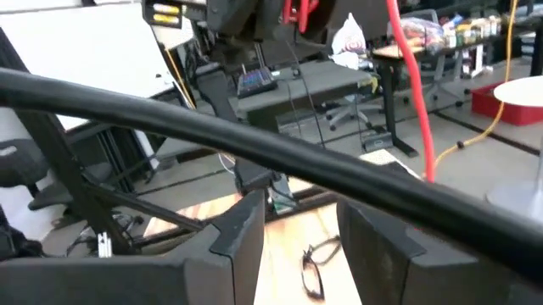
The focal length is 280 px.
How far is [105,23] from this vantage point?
251.5 cm

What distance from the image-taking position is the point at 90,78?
7.940 ft

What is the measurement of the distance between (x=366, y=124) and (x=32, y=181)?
289.5 cm

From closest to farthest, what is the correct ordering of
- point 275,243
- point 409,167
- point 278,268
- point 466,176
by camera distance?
point 278,268
point 275,243
point 466,176
point 409,167

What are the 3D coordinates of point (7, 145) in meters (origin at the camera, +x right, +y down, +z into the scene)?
(-1.730, -0.049, 1.739)

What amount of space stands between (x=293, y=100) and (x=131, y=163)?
8.347ft

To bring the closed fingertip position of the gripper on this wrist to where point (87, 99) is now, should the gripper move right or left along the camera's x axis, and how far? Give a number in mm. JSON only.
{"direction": "left", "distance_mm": 44}

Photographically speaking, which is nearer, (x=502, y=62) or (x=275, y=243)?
(x=275, y=243)

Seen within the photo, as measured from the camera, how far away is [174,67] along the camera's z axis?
2.98 m

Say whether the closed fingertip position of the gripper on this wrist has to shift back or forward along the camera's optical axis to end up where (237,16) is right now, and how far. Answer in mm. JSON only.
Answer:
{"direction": "forward", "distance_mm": 120}

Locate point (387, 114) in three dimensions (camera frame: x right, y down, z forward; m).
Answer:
(1.016, -0.351, 2.513)

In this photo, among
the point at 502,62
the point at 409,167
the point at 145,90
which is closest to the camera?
the point at 409,167

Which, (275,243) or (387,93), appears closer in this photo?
(275,243)

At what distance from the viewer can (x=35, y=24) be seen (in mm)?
2076

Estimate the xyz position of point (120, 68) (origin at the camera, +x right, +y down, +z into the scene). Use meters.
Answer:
(-1.516, -0.824, 2.640)

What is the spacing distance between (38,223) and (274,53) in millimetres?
2968

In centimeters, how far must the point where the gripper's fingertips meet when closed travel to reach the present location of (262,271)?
49.5

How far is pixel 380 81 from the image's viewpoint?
293.4 centimetres

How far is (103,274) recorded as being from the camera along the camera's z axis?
35 mm

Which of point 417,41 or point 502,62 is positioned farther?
point 502,62

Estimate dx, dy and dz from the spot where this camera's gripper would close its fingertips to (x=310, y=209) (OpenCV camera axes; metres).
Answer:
(0.073, 0.123, 0.575)

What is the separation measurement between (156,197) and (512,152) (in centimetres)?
303.9

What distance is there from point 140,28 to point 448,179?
3.11 meters

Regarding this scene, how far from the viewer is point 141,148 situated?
3056 mm

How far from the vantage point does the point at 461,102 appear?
2.88 m

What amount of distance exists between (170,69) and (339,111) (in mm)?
1960

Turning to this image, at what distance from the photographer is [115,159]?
8.718 ft
